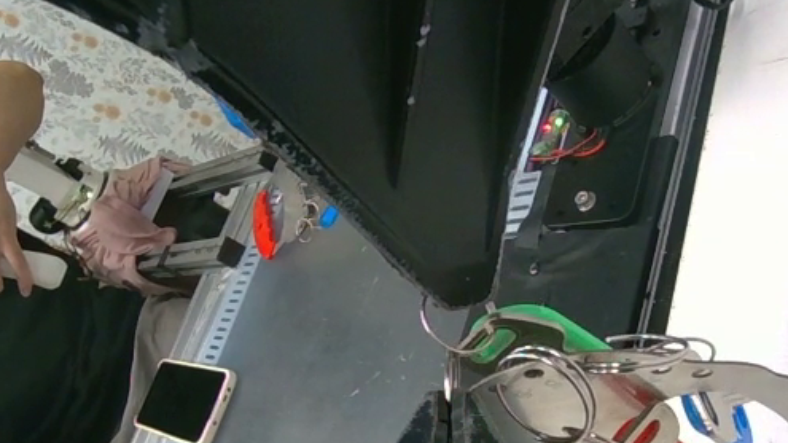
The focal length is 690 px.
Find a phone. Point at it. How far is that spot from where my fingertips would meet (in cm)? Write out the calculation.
Where the fingertips would meet: at (452, 405), depth ≈ 14.9 cm
Phone: at (187, 397), depth ≈ 69.4 cm
Forward = object depth − fingertip depth = 69.4 − 14.9 = 54.5 cm
Right of the fingertips ≈ -27.3 cm
Down from the fingertips ≈ 5.8 cm
Total distance = √(forward² + right² + down²) = √(54.5² + (-27.3)² + 5.8²) = 61.2 cm
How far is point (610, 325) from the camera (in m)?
0.407
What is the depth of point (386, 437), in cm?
49.5
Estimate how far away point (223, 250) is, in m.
0.770
